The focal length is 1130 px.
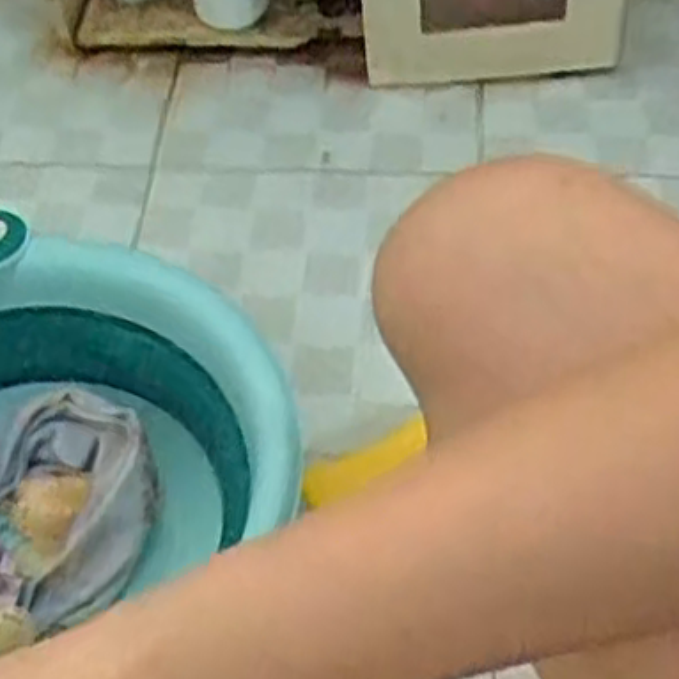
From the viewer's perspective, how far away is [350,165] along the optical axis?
3.302 ft

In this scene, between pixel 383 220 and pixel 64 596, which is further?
pixel 383 220

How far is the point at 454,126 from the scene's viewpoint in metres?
1.063

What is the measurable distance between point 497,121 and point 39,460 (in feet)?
1.676

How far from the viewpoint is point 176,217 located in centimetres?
95.6

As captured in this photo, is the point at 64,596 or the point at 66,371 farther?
the point at 66,371

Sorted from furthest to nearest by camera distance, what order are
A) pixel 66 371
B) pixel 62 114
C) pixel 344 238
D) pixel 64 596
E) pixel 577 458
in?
1. pixel 62 114
2. pixel 344 238
3. pixel 66 371
4. pixel 64 596
5. pixel 577 458

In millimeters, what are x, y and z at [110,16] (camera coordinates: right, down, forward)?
(-227, -320, 1104)

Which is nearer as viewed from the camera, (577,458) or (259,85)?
(577,458)

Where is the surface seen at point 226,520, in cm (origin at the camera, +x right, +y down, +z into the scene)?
(-7.4, 11.7, 73.3)

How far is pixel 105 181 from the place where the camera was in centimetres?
101.1

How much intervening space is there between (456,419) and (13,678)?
0.176m

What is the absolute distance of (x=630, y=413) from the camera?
0.304 m

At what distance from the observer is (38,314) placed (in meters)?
0.766

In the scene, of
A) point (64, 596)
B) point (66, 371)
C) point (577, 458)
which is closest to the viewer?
point (577, 458)

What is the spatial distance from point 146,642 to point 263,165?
30.43 inches

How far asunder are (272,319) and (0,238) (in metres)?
0.249

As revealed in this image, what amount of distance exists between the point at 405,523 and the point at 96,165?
31.31 inches

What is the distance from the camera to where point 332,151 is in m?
0.997

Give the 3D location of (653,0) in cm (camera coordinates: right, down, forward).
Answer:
(31.1, -33.6, 112.0)

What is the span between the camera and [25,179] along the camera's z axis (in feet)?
3.248

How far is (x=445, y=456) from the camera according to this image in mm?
300

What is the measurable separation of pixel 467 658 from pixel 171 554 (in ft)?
1.537
